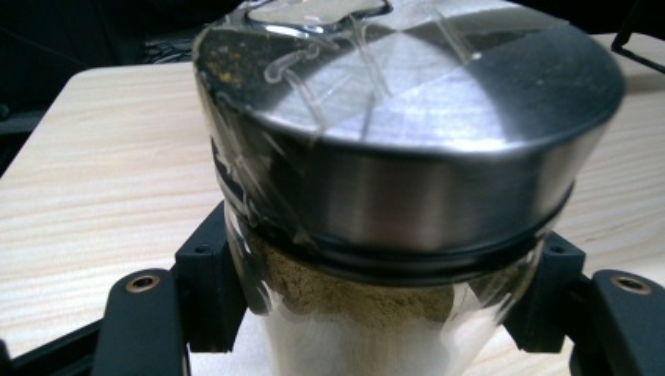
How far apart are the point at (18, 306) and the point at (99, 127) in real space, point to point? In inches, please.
7.0 inches
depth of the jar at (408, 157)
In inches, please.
1.7 inches
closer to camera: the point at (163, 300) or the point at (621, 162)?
The point at (163, 300)
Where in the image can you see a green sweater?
Not found
